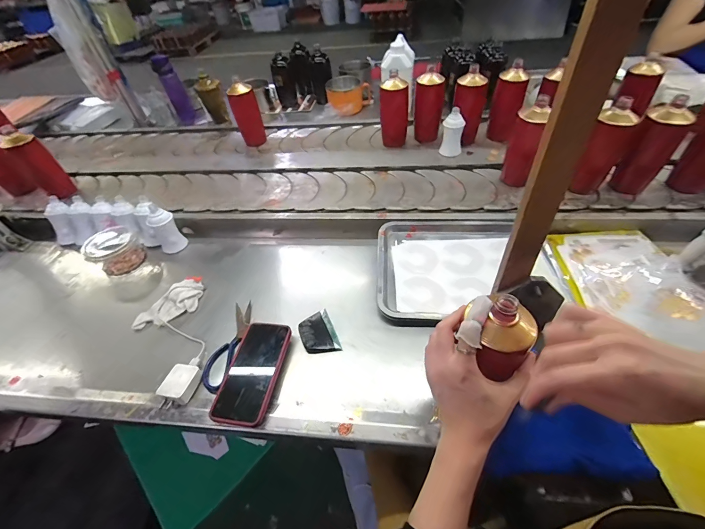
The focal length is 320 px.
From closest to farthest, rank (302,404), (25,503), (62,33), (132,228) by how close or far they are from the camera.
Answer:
(302,404) → (132,228) → (25,503) → (62,33)

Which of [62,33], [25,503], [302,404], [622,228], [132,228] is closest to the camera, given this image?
[302,404]

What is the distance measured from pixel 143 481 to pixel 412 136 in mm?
1137

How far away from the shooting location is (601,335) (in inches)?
10.58

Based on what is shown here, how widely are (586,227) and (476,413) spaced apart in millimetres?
593

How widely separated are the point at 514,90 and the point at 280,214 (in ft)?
2.350

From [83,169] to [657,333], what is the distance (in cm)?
153.0

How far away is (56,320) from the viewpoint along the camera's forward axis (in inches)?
27.31

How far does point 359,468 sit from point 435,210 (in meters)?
0.559

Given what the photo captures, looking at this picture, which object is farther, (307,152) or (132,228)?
(307,152)

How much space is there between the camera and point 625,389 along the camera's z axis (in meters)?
0.249

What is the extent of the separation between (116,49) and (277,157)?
0.778 metres

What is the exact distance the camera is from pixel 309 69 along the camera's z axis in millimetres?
1263

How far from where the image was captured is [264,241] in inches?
33.42

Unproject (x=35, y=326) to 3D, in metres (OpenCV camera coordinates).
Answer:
(-0.671, 0.132, 0.678)

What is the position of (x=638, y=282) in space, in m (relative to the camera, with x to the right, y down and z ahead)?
(0.534, 0.033, 0.599)

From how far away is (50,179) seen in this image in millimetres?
928

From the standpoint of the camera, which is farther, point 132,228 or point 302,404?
point 132,228

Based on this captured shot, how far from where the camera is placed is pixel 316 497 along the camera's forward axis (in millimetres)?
924

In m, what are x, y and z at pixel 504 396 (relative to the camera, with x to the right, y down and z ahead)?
(0.164, 0.142, 0.344)

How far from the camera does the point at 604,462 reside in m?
0.365

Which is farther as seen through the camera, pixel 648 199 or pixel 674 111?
pixel 648 199

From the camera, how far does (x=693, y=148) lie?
724 mm
